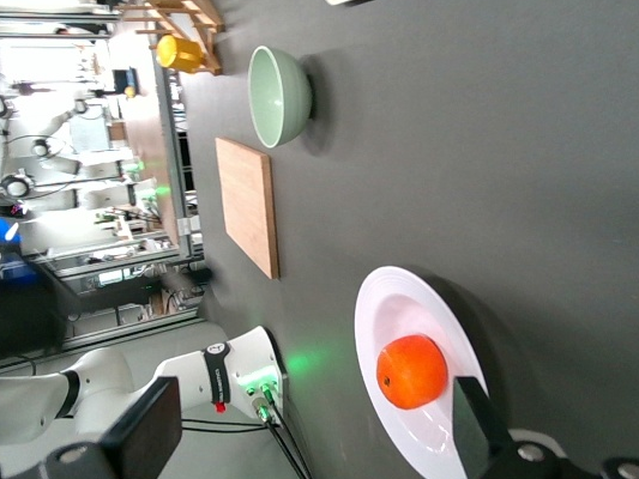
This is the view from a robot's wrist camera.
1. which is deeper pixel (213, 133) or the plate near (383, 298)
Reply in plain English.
Of the two, pixel (213, 133) and the plate near (383, 298), the farther is pixel (213, 133).
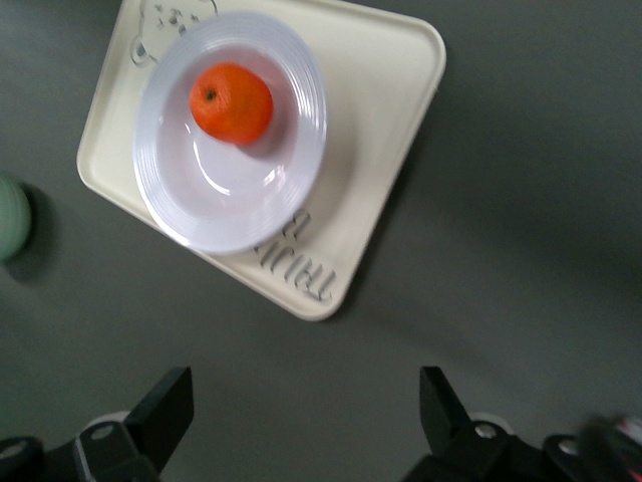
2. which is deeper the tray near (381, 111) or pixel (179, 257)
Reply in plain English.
Of the two, the tray near (381, 111) and pixel (179, 257), the farther is pixel (179, 257).
